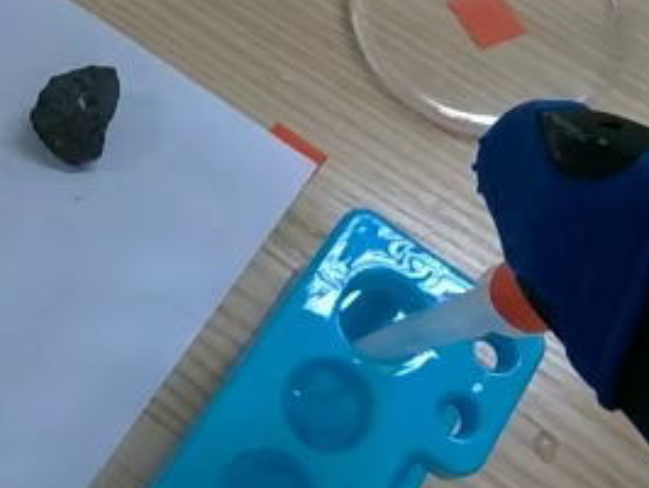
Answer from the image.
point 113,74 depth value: 27.8cm
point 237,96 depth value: 30.0cm
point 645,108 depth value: 32.8cm
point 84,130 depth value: 27.1cm
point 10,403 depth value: 25.9cm
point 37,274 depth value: 27.1cm
